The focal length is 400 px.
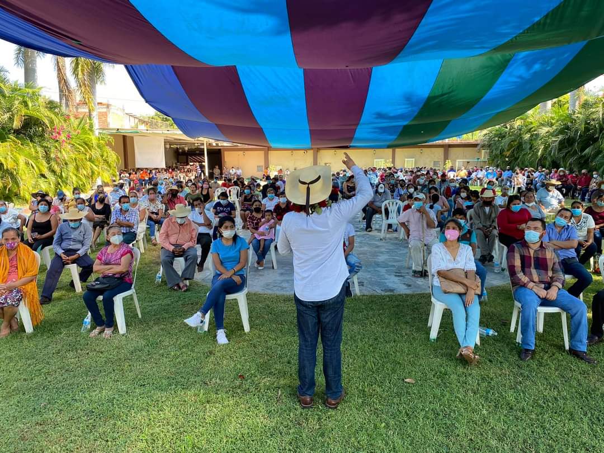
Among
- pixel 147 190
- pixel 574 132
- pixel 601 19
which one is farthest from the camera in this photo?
pixel 574 132

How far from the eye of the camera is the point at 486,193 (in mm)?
6812

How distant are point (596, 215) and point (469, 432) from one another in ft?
18.1

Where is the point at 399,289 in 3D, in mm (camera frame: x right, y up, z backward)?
(1368, -887, -5625)

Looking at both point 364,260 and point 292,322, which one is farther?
point 364,260

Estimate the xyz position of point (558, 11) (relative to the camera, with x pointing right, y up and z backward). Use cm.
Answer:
(163, 136, -252)

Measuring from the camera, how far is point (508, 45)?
305 cm

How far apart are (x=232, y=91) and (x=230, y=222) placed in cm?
157

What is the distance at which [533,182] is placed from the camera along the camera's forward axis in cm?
1762

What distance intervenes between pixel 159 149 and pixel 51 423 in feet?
88.6

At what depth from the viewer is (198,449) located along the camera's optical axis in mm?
2594

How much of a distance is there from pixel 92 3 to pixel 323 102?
10.1ft

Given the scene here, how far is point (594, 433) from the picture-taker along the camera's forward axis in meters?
2.65

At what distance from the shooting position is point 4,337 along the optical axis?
429 cm

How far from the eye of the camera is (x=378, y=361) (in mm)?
3627

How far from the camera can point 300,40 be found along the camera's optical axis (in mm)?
2934

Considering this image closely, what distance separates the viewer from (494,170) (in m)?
26.1

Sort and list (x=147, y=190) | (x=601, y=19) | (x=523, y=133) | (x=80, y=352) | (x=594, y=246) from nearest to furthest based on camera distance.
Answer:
(x=601, y=19) → (x=80, y=352) → (x=594, y=246) → (x=147, y=190) → (x=523, y=133)

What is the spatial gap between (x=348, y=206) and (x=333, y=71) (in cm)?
238

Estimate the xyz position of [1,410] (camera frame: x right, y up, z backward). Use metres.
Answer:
(-2.26, -1.39, -3.00)

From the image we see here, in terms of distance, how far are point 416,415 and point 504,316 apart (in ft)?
7.70

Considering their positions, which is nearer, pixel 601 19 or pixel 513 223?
pixel 601 19

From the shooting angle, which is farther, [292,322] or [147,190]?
[147,190]
